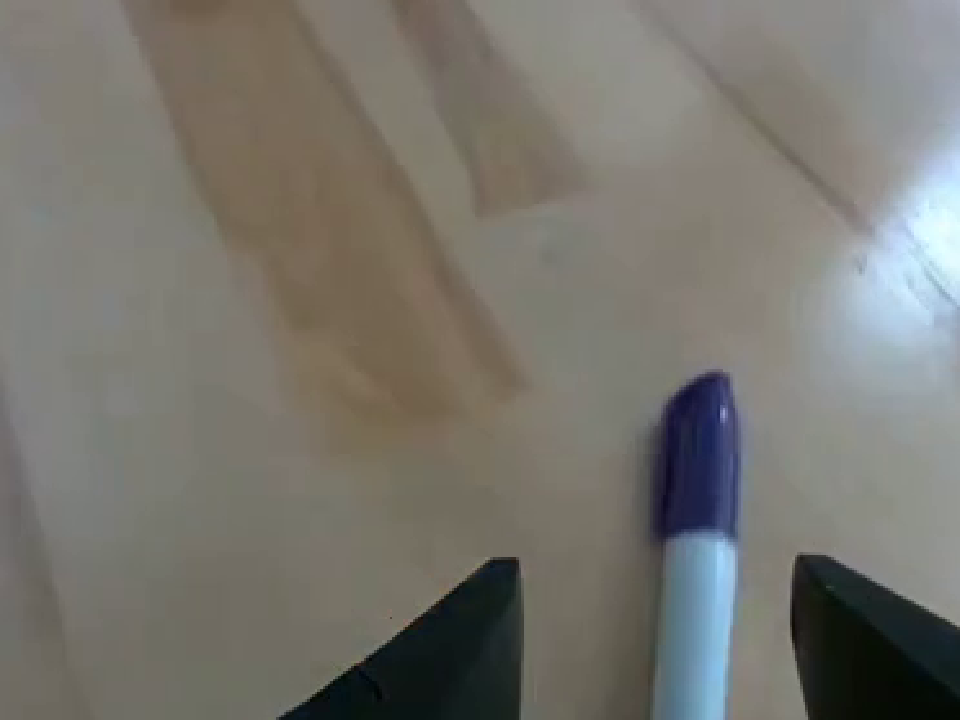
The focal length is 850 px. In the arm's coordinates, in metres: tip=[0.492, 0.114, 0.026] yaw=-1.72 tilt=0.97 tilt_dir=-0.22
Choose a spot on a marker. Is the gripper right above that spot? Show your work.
Marker: at (682, 643)
Going straight down, the gripper lands at: (636, 695)
Offset right in the picture ~ 0.006 m
Offset up in the picture ~ 0.007 m
Picture right, in the arm's axes = (cos(yaw), sin(yaw)) = (cos(-1.72), sin(-1.72)) = (-0.149, -0.989)
Picture up, in the arm's axes = (-sin(yaw), cos(yaw)) = (0.989, -0.149)
Move = offset right * picture right + offset up * picture up = 0.006 * (-0.149, -0.989) + 0.007 * (0.989, -0.149) = (0.006, -0.007) m
New position = tip + move = (0.492, 0.114) + (0.006, -0.007) = (0.498, 0.107) m
Length of the move = sqrt(0.006**2 + (-0.007)**2) = 0.009 m
Lined up (within 0.02 m)? 0.009 < 0.02, so yes
